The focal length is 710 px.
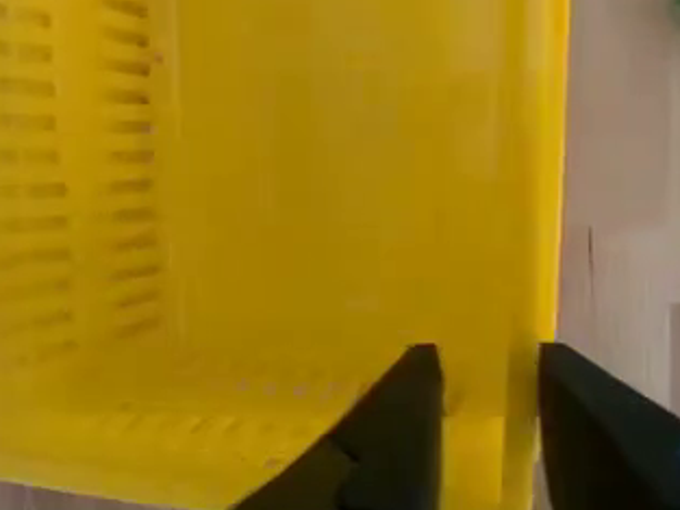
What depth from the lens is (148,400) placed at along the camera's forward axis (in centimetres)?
15.9

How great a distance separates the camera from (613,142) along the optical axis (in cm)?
19.2

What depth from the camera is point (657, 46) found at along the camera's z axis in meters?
0.19

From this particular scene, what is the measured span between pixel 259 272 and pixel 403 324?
4.0 centimetres

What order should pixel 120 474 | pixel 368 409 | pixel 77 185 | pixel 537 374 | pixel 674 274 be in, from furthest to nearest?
pixel 674 274 > pixel 77 185 > pixel 120 474 > pixel 537 374 > pixel 368 409

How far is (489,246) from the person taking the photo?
17.1 cm

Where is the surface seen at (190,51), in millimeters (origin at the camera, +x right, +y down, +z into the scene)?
(-38, -53, 190)

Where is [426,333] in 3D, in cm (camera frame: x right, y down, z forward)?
(2.2, 2.0, 17.6)

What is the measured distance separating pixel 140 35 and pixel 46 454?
105mm

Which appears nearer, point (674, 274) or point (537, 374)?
point (537, 374)

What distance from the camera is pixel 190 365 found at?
182 millimetres

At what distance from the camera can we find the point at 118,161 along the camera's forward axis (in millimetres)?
181

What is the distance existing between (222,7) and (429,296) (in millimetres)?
92

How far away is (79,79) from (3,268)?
4.7 centimetres

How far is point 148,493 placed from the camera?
0.434 feet

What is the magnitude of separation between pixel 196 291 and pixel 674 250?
0.13m

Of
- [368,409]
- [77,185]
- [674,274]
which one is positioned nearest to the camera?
[368,409]

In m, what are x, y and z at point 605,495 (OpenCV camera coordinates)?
(0.029, 0.026, 0.073)

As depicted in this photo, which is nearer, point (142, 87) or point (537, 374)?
point (537, 374)

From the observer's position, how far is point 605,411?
7.8 centimetres

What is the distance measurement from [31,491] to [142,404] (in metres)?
0.11

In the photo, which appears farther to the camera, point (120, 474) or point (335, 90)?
point (335, 90)

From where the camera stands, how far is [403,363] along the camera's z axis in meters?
0.10
